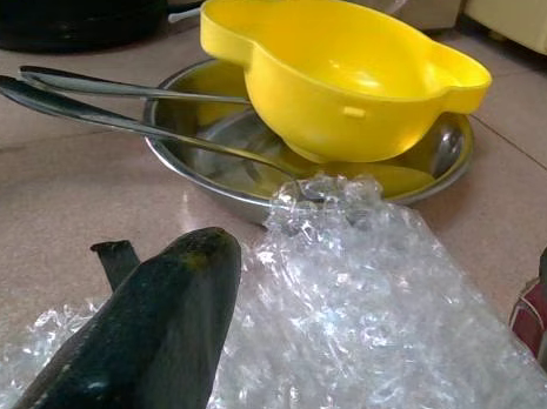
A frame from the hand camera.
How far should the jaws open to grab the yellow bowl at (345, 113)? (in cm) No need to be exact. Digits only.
12
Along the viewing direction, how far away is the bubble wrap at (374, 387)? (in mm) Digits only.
111
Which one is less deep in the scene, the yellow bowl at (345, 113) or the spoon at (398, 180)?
yellow bowl
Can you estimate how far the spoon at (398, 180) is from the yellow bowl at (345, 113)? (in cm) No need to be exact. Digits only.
5
